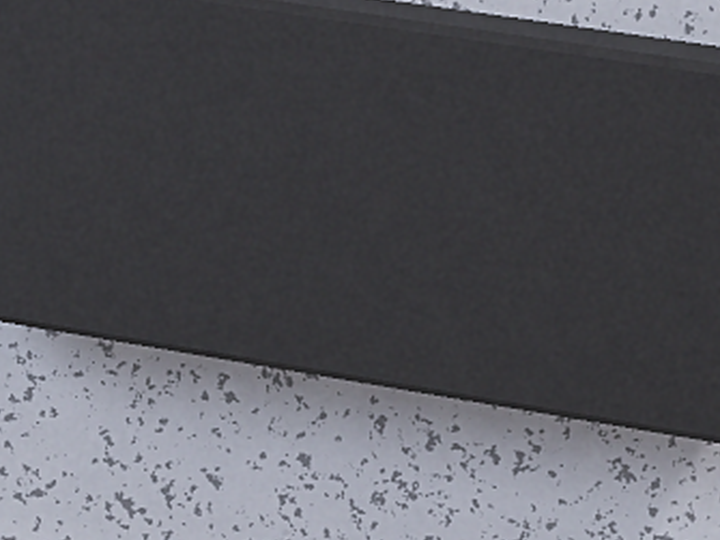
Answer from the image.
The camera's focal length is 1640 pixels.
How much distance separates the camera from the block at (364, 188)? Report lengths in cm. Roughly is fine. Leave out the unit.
18
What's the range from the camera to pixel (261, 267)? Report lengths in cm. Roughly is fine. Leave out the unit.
18
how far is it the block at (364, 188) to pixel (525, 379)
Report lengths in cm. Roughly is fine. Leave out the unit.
3
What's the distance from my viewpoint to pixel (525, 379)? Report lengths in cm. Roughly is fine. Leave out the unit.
19
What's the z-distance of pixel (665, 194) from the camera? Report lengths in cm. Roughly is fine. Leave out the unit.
18
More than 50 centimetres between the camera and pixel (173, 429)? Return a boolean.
False
